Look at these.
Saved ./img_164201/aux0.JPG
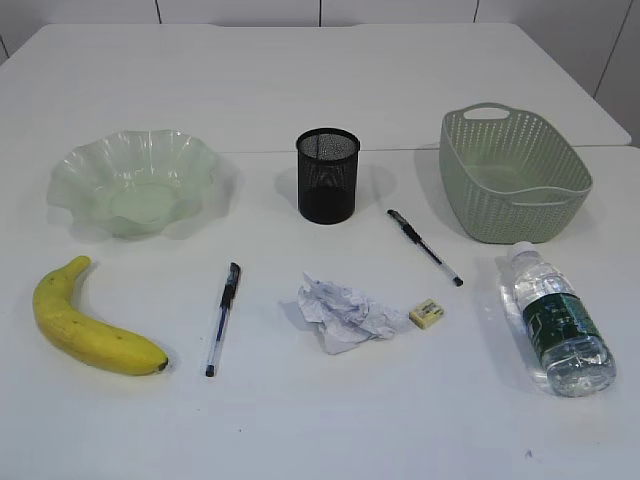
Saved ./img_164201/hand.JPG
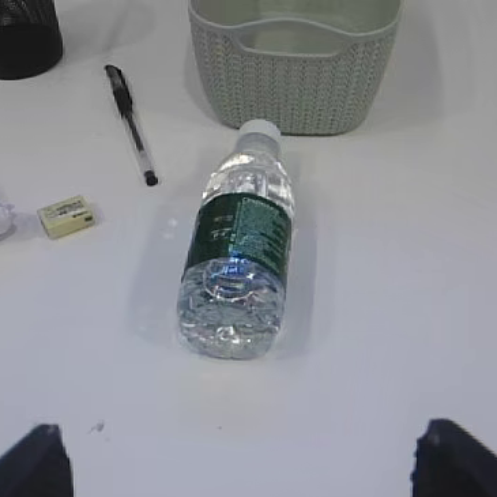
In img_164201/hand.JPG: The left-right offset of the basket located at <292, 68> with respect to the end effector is 0.043 meters right.
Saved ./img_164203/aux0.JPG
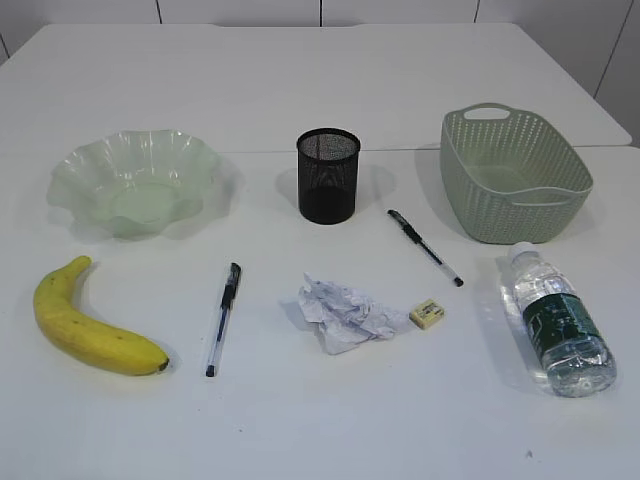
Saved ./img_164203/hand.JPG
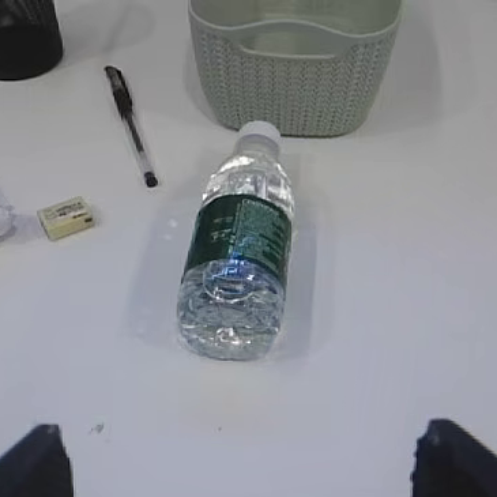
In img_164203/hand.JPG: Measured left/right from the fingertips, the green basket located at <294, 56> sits 0.044 meters right.
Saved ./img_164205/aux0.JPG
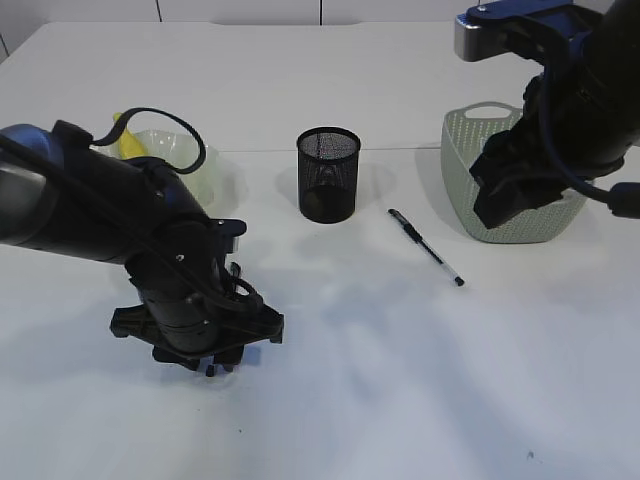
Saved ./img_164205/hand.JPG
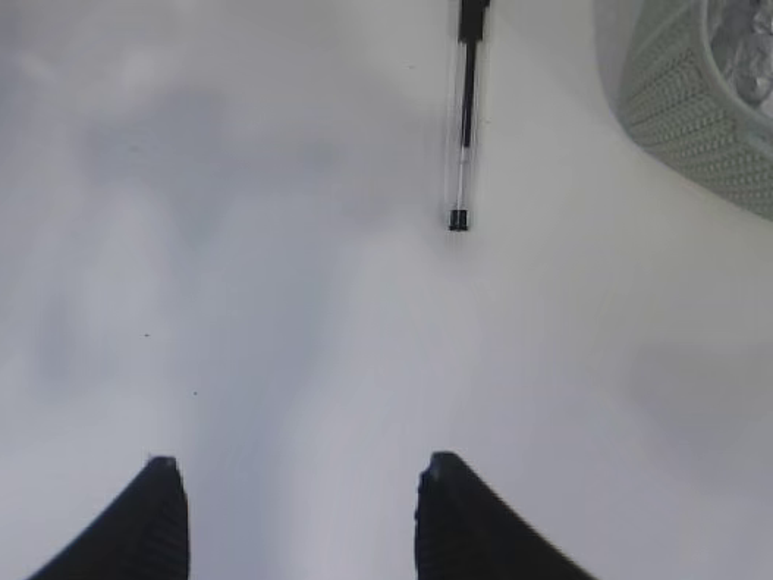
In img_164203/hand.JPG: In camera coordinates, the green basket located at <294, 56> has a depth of 0.453 meters.
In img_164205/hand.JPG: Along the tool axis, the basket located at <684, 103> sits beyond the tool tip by 0.160 meters.
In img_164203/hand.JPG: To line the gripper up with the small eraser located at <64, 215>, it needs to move 0.112 meters left.
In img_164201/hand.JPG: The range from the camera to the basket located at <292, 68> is 0.461 meters.
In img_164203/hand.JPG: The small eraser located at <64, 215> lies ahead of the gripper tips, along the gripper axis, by 0.338 meters.
